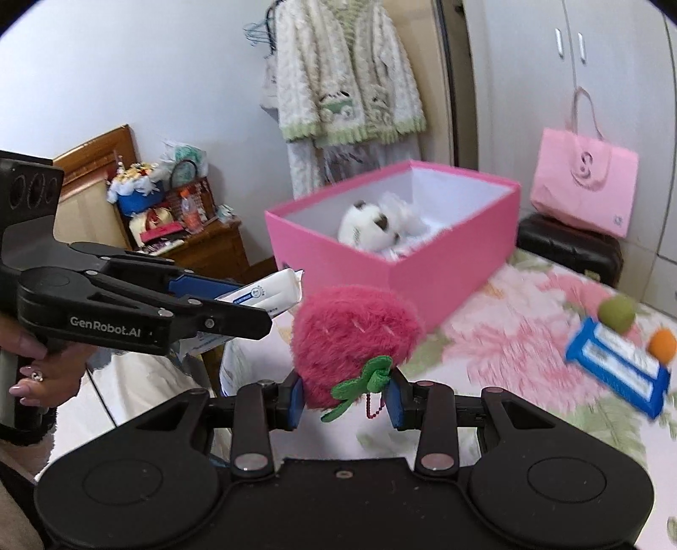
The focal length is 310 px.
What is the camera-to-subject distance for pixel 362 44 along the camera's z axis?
0.843 m

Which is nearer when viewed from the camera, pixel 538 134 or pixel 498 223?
pixel 498 223

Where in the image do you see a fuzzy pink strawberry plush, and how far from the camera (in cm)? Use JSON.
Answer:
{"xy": [356, 343], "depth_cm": 11.6}

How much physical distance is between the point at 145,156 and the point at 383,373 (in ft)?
4.897

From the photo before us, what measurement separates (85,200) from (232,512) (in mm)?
1418

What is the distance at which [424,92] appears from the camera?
1.035m

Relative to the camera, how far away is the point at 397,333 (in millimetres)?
122

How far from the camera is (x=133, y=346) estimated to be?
0.348 ft

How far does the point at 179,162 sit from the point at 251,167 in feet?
1.357

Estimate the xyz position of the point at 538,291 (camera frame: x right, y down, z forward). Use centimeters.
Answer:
(24.7, -1.1, 34.5)

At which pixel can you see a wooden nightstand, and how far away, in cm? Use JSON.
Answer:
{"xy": [203, 250], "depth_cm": 112.3}

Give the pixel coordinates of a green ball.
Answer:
(617, 313)

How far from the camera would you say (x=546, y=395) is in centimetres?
23.0

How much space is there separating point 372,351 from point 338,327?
16 mm

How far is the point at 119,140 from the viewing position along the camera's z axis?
972 millimetres

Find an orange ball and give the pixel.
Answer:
(662, 345)

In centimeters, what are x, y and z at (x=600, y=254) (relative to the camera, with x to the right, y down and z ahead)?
(68.7, -12.1, 62.5)

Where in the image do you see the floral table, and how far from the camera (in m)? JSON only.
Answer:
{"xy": [529, 339], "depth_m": 0.287}

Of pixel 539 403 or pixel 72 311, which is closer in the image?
pixel 72 311

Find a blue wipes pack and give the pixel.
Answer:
[618, 364]

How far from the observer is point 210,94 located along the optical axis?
3.739ft

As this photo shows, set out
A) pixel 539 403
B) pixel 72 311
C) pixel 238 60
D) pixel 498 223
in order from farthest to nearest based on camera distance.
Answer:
pixel 238 60 → pixel 498 223 → pixel 539 403 → pixel 72 311

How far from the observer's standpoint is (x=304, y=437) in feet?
0.781
